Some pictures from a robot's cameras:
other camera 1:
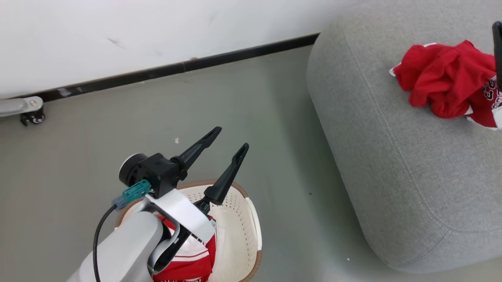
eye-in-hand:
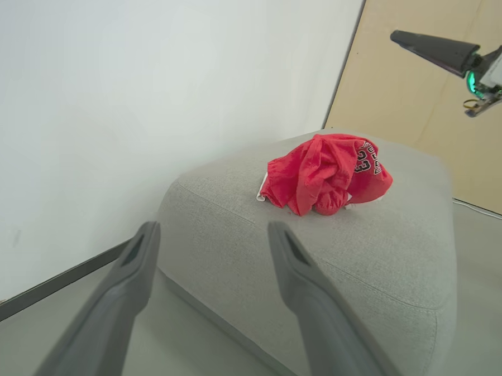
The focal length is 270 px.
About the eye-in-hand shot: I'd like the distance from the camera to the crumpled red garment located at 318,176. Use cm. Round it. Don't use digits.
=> Forty-one centimetres
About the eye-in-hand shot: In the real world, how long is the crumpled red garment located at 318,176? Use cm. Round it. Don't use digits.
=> Twenty centimetres
